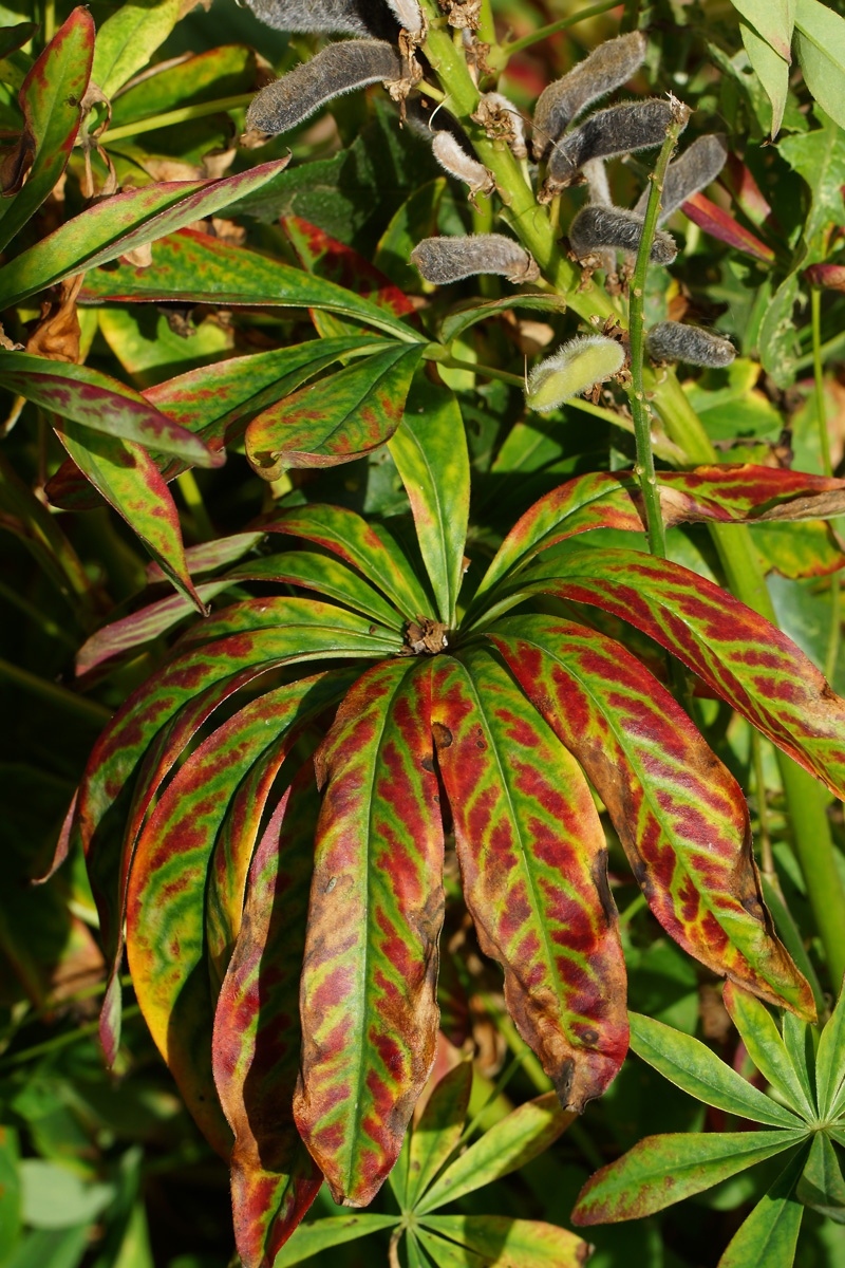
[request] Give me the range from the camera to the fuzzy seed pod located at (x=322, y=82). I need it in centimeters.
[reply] 32.4 centimetres
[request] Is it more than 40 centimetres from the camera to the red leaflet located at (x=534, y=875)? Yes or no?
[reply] no
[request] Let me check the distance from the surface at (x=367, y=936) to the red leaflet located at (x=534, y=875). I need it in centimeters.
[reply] 3.9 centimetres
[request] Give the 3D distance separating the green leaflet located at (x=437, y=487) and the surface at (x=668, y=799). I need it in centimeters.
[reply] 11.5 centimetres
